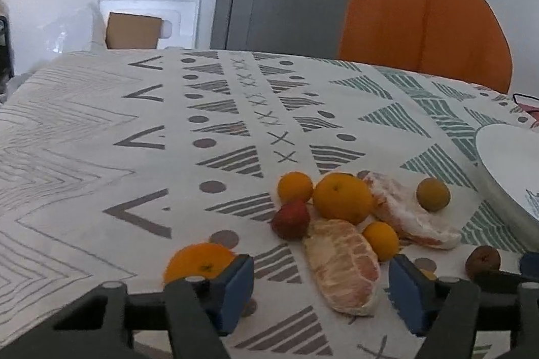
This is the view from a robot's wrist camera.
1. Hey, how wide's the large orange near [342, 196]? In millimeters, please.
about 40 millimeters
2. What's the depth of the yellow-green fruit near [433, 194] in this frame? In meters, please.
about 0.291 meters
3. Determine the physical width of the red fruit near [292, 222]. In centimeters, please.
about 2.5 centimeters
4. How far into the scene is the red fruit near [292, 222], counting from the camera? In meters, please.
about 0.230 meters
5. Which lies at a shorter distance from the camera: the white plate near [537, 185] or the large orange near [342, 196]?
the large orange
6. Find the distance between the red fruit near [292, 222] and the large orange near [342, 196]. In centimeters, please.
about 3.7 centimeters
